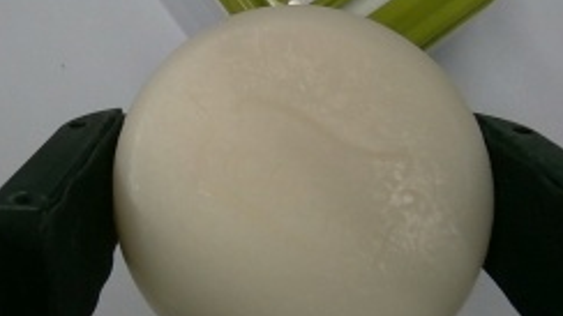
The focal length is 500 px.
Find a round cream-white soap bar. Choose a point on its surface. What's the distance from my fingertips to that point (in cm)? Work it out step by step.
Where the fingertips would meet: pixel (281, 132), depth ≈ 11.2 cm
Round cream-white soap bar: pixel (305, 197), depth ≈ 7.2 cm
Ahead = object depth − fingertip depth = 7.2 − 11.2 = -4.0 cm
Right of the fingertips ≈ 0.0 cm
Down from the fingertips ≈ 0.7 cm
Straight-line distance = √(ahead² + right² + down²) = √((-4.0)² + 0.0² + 0.7²) = 4.1 cm
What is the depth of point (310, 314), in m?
0.069
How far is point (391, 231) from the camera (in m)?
0.071
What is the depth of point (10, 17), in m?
0.208
